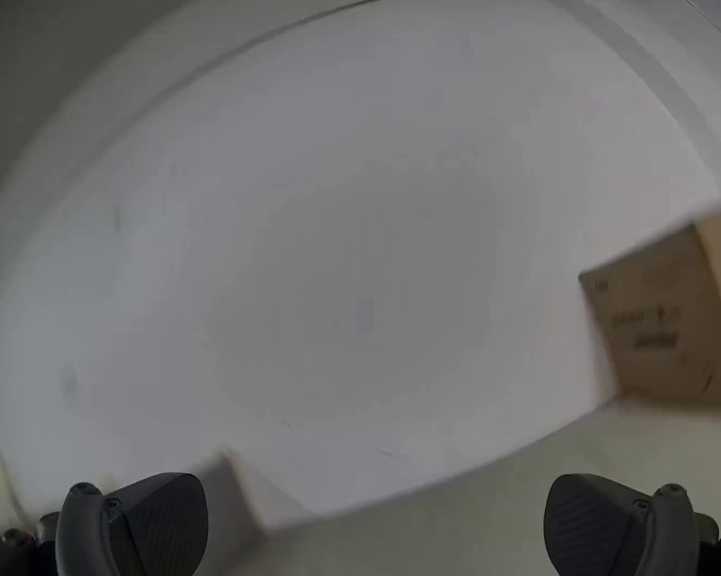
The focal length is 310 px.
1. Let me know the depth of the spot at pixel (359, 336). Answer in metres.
Close to 1.103 metres.
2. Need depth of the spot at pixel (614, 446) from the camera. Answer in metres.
The spot at pixel (614, 446) sits about 0.602 metres away.
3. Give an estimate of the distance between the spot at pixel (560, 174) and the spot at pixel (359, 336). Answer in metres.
Best guess: 1.111 metres.
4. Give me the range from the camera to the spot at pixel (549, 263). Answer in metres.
It's about 1.064 metres away.
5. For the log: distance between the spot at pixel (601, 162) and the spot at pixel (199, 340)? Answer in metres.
About 1.982 metres.
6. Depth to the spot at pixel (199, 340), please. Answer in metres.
Approximately 1.183 metres.
